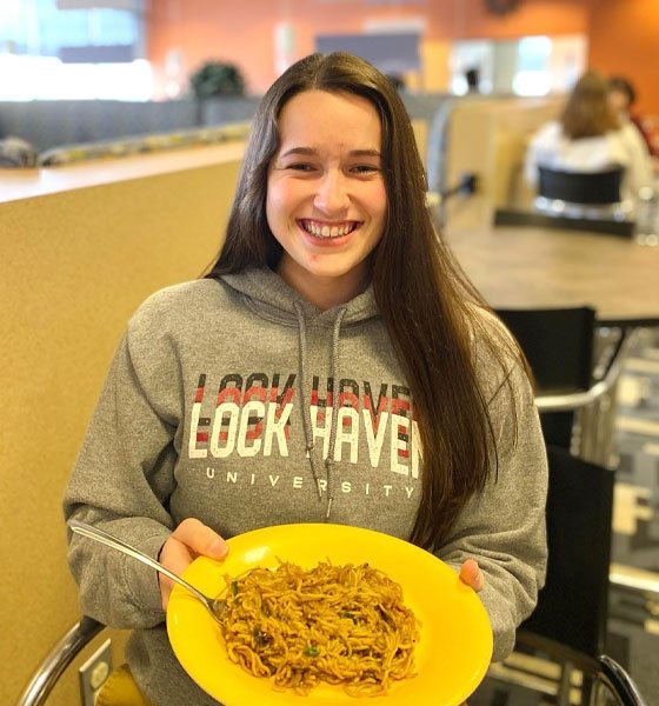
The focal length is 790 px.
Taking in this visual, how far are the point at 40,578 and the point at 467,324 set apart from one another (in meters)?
0.90

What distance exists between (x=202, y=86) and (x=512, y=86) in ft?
17.9

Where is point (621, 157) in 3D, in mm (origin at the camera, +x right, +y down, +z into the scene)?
(1677, -1123, 4531)

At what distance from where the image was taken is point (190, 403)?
3.50ft

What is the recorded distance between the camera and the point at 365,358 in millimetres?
1105

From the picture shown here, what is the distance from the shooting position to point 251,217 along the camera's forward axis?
1.12 meters

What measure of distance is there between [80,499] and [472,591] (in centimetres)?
51

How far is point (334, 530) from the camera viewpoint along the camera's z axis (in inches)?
38.8

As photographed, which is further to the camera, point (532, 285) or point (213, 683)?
point (532, 285)

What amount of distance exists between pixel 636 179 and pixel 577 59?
231 inches

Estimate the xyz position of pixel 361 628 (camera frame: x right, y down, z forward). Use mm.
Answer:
(35, 300, 859)

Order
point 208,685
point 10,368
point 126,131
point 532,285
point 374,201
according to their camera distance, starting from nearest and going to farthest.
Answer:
point 208,685
point 374,201
point 10,368
point 532,285
point 126,131

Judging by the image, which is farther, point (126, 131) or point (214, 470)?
point (126, 131)

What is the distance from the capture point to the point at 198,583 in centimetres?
91

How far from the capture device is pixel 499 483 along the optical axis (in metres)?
1.07

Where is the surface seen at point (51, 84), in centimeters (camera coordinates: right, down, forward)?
(-347, -335, 985)

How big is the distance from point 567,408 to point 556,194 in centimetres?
285

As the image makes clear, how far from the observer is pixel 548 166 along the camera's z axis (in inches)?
183

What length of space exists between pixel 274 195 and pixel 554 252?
167 centimetres

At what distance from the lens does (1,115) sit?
5.77 m

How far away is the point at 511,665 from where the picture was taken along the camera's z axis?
2002 millimetres

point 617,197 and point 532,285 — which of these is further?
point 617,197

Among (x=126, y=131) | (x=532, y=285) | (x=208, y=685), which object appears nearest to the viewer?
(x=208, y=685)
